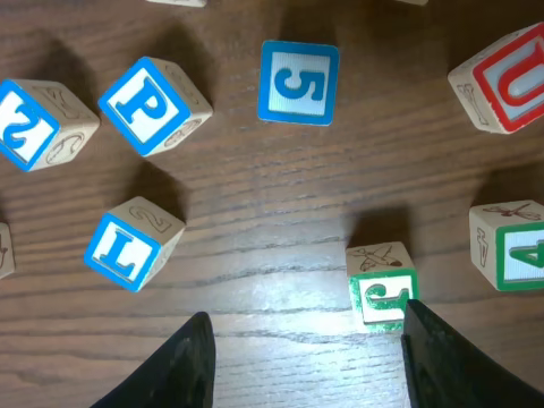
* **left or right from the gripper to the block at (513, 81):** Right
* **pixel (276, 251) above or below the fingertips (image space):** Above
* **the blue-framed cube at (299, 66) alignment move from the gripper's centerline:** 0.0 cm right; 6.0 cm up
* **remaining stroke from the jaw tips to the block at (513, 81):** 7.2 cm
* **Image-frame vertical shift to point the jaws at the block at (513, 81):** Up
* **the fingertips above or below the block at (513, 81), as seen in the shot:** Below
